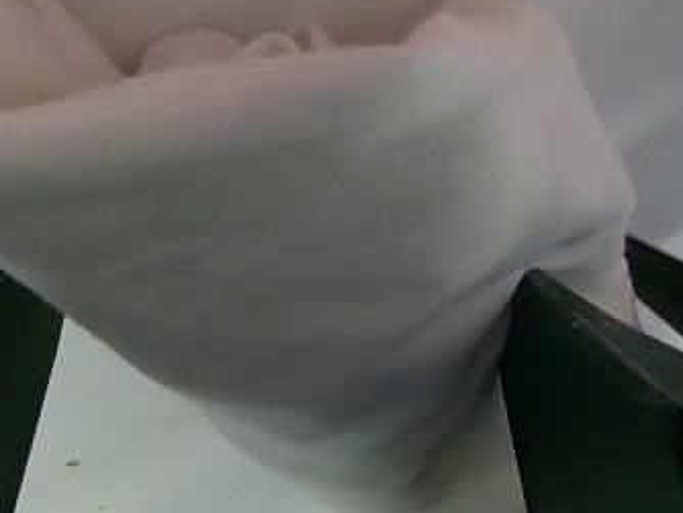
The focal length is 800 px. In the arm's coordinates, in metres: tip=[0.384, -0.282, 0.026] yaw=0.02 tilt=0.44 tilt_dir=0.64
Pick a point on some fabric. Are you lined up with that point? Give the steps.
Fabric: at (299, 223)
Spot straight below the gripper: (276, 272)
Error right in the image ≈ -0.001 m
Error up in the image ≈ 0.027 m
Image right, in the arm's axes = (cos(yaw), sin(yaw)) = (cos(0.02), sin(0.02)) = (1.000, 0.020)
Image up, in the arm's axes = (-sin(yaw), cos(yaw)) = (-0.020, 1.000)
Move = error right × image right + error up × image up = -0.001 × (1.000, 0.020) + 0.027 × (-0.020, 1.000) = (-0.002, 0.027) m
New position = tip + move = (0.384, -0.282) + (-0.002, 0.027) = (0.382, -0.255) m
Length of the move = √((-0.002)² + 0.027²) = 0.027 m
Lined up (within 0.02 m)? 0.027 ≥ 0.02, so no
